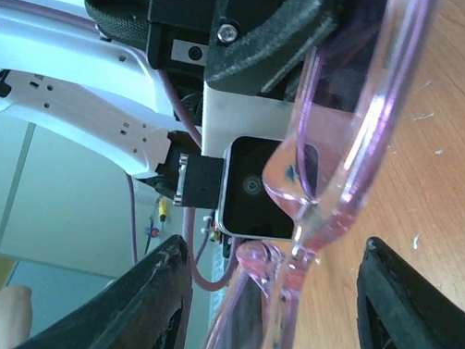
Prompt: Gripper-frame vertical error to the sunglasses seen at x=372, y=109? Give it in centimetres.
Response: 4.9 centimetres up

Prompt: Is the sunglasses seen at x=372, y=109 leftward or rightward of the gripper?
Response: Right

